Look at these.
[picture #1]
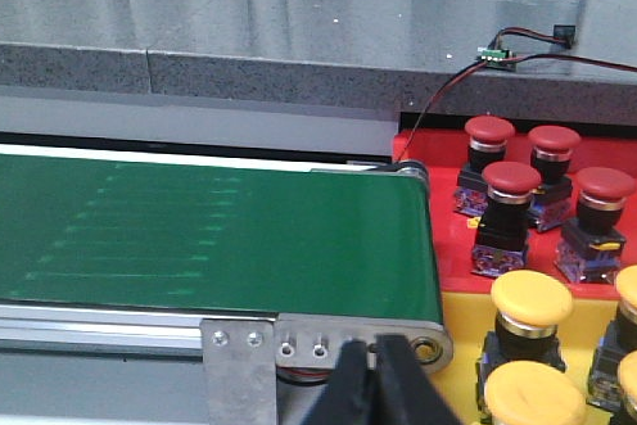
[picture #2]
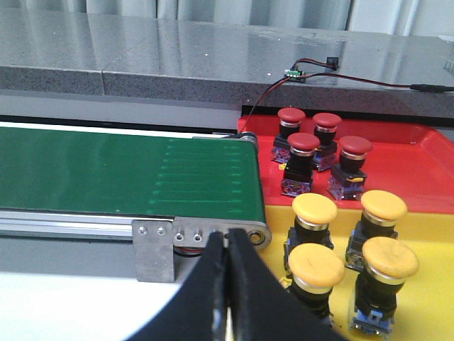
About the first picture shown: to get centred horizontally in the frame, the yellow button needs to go left.
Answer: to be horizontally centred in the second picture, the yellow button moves left.
